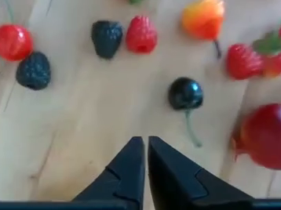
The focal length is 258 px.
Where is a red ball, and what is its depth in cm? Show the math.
Pixel: (278, 135)
Edge pixels: (279, 104), (279, 169)
Size in the image = 169 - 104 = 65 px
True size: about 4.4 cm
Distance from the camera = focal length * true size / size in the image = 258 * 4.4 / 65 = 17.5 cm
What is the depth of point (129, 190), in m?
0.064
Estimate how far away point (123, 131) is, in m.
0.197
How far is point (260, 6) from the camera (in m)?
0.205
